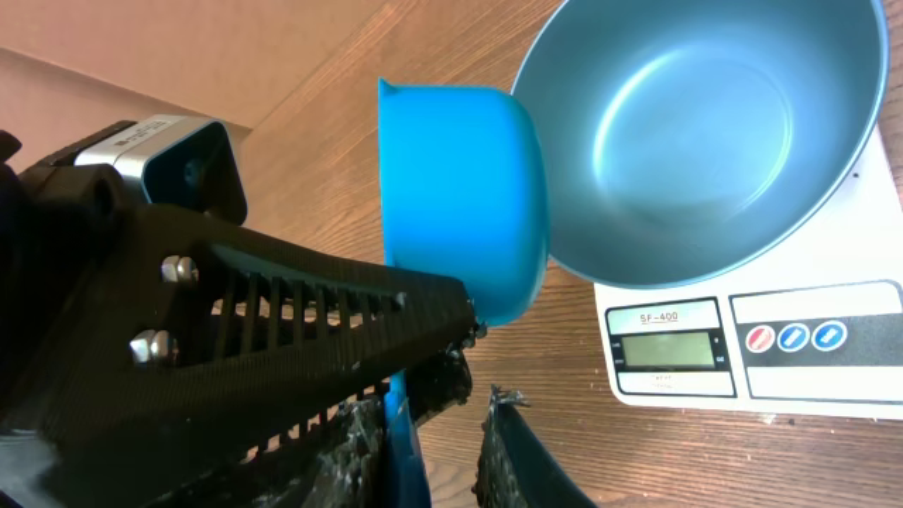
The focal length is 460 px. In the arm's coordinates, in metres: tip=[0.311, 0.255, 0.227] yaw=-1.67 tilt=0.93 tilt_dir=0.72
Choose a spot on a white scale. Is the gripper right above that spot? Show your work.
White scale: at (769, 339)
Going straight down, the gripper lands at: (731, 360)
Gap right in the picture ≈ 0.018 m
Gap up in the picture ≈ 0.012 m
Picture right, in the arm's axes = (cos(yaw), sin(yaw)) = (cos(-1.67), sin(-1.67)) = (-0.099, -0.995)
Picture up, in the arm's axes = (-sin(yaw), cos(yaw)) = (0.995, -0.099)
Move = gap right × picture right + gap up × picture up = 0.018 × (-0.099, -0.995) + 0.012 × (0.995, -0.099) = (0.010, -0.019) m
New position = tip + move = (0.311, 0.255) + (0.010, -0.019) = (0.321, 0.236) m
Length of the move = √(0.010² + (-0.019)²) = 0.021 m
Lined up (within 0.02 m)? 0.021 ≥ 0.02, so no
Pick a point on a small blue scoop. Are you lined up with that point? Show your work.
Small blue scoop: at (462, 177)
Going straight down, the gripper lands at: (731, 360)
Gap right in the picture ≈ -0.015 m
Gap up in the picture ≈ 0.060 m
Picture right, in the arm's axes = (cos(yaw), sin(yaw)) = (cos(-1.67), sin(-1.67)) = (-0.099, -0.995)
Picture up, in the arm's axes = (-sin(yaw), cos(yaw)) = (0.995, -0.099)
Move = gap right × picture right + gap up × picture up = -0.015 × (-0.099, -0.995) + 0.060 × (0.995, -0.099) = (0.061, 0.009) m
New position = tip + move = (0.311, 0.255) + (0.061, 0.009) = (0.372, 0.264) m
Length of the move = √(0.061² + 0.009²) = 0.062 m
Lined up (within 0.02 m)? 0.062 ≥ 0.02, so no
